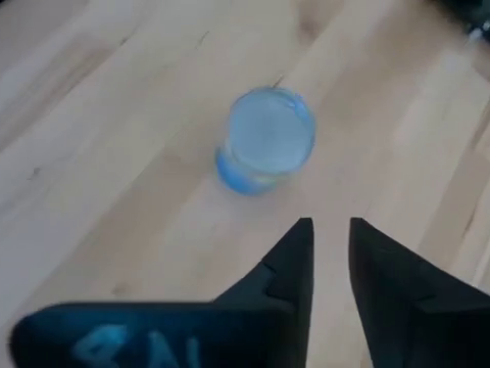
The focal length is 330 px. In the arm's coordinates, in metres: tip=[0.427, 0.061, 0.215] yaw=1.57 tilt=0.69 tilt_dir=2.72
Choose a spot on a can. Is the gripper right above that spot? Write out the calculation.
Can: at (264, 138)
Going straight down, the gripper lands at: (230, 259)
Offset right in the image ~ 0.006 m
Offset up in the image ~ 0.084 m
Image right, in the arm's axes = (cos(yaw), sin(yaw)) = (cos(1.57), sin(1.57)) = (0.001, 1.000)
Image up, in the arm's axes = (-sin(yaw), cos(yaw)) = (-1.000, 0.001)
Move = offset right * image right + offset up * image up = 0.006 * (0.001, 1.000) + 0.084 * (-1.000, 0.001) = (-0.084, 0.006) m
Goal = tip + move = (0.427, 0.061) + (-0.084, 0.006) = (0.343, 0.067) m
Length of the move = sqrt((-0.084)**2 + 0.006**2) = 0.084 m
Lined up (within 0.02 m)? 0.084 >= 0.02, so no
